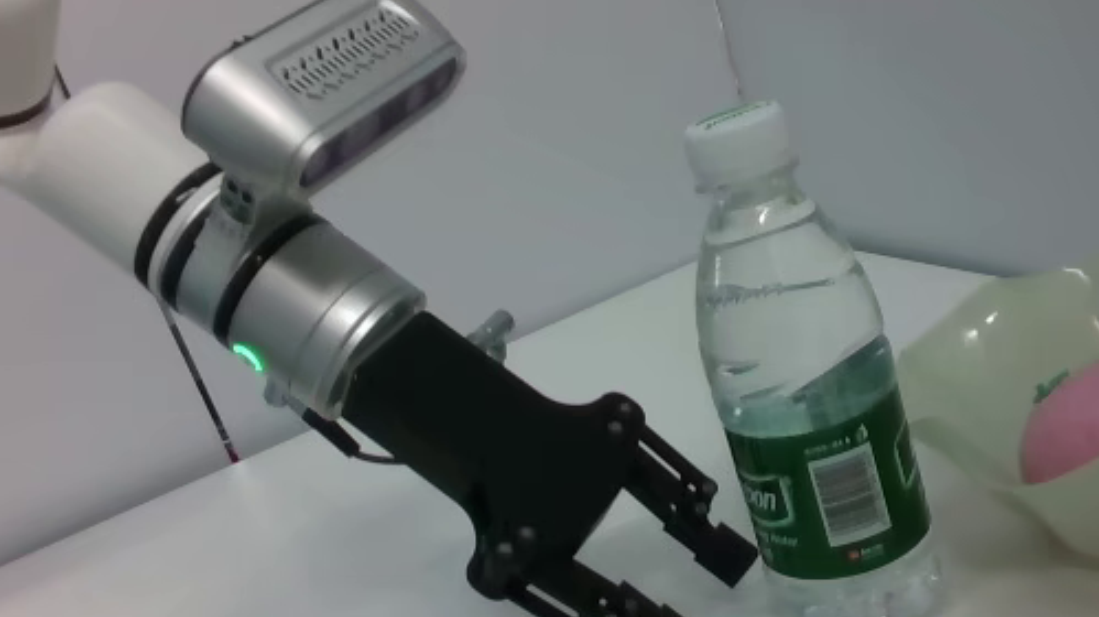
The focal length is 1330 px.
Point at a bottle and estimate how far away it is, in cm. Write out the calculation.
Position in the image: (798, 364)
Opposite edges: (715, 398), (891, 348)
Apparent size = √((891 − 715)² + (398 − 348)²) = 183 px
True size ≈ 5.7 cm
Distance from the camera = focal length × true size / apparent size = 1330 × 5.7 / 183 = 41.4 cm
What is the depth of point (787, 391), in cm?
40.4
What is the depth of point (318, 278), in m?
0.420
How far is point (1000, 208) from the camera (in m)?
0.700
